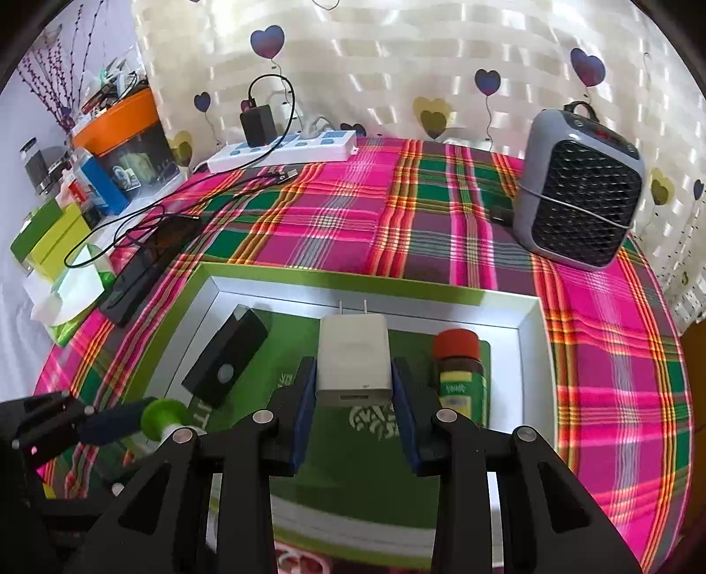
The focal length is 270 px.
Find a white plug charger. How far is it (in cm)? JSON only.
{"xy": [353, 367], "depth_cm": 11.0}
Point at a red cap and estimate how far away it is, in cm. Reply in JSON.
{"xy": [456, 344], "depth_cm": 13.1}
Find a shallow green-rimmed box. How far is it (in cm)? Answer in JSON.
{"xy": [530, 336], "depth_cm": 14.0}
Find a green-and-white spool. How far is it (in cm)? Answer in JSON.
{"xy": [163, 417], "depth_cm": 10.4}
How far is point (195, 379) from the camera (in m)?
0.13
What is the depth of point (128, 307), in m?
0.21
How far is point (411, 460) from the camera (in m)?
0.07
